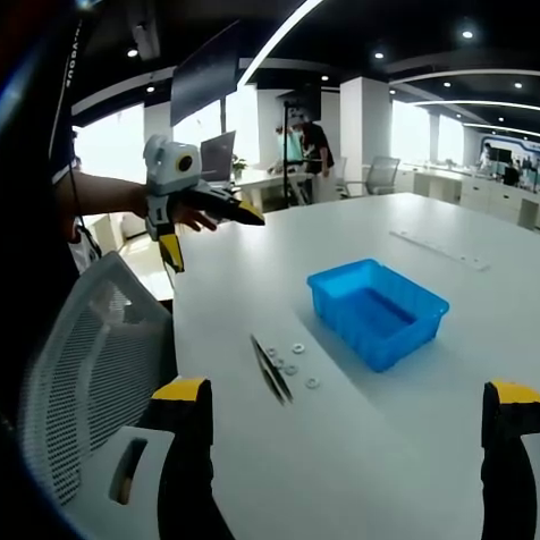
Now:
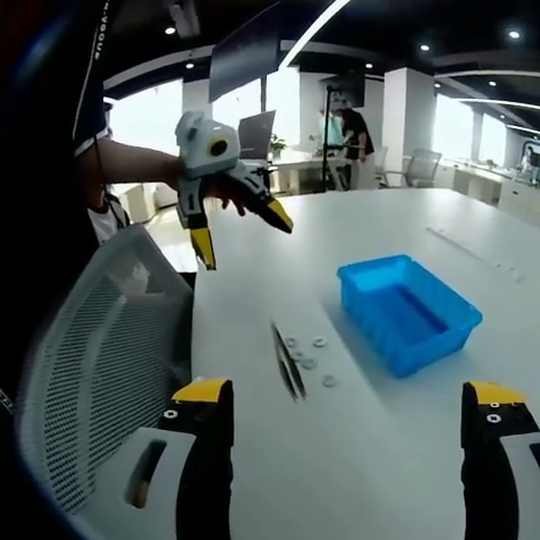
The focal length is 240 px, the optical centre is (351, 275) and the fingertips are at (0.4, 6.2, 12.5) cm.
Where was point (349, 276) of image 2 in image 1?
[319, 284]
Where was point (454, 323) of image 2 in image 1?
[422, 315]
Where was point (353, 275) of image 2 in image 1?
[323, 282]
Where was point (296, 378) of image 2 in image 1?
[281, 383]
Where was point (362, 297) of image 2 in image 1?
[334, 303]
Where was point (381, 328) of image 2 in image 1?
[355, 329]
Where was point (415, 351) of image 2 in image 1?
[388, 345]
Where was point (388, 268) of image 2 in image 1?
[355, 273]
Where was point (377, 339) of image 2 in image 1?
[352, 340]
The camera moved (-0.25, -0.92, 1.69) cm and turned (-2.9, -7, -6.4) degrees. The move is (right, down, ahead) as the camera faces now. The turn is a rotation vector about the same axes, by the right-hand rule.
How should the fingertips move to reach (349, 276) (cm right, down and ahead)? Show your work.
Same point in image 1: (319, 284)
Lens distortion: small
Corrected for the turn = (319, 284) rotated by (2.9, 7, 6.4) degrees = (348, 270)
Shift in y = 270 - 276 = -6 px, too small to triangulate
Depth ≈ 33.4 cm
Right of the camera = (x - centre x) × depth / focal length = (349 - 351) × 33.4 / 240 = -0.3 cm
Down from the camera = (y - centre y) × depth / focal length = (276 - 275) × 33.4 / 240 = 0.1 cm
From the fingertips = (right, down, depth) - fingertips = (-0.3, 0.1, 33.4) - (0.4, 6.2, 12.5) = (-0.7, -6.1, 20.9) cm
Would the fingertips close on that exact spot? no
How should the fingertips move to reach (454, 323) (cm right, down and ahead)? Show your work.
Same point in image 1: (422, 315)
Lens distortion: small
Corrected for the turn = (422, 315) rotated by (2.9, 7, 6.4) degrees = (450, 314)
Shift in y = 314 - 323 = -9 px, too small to triangulate
Depth ≈ 29.0 cm
Right of the camera ≈ 13.4 cm
Down from the camera ≈ 6.3 cm
From the fingertips = (right, down, depth) - fingertips = (13.4, 6.3, 29.0) - (0.4, 6.2, 12.5) = (13.0, 0.1, 16.5) cm
Would the fingertips close on that exact spot? no
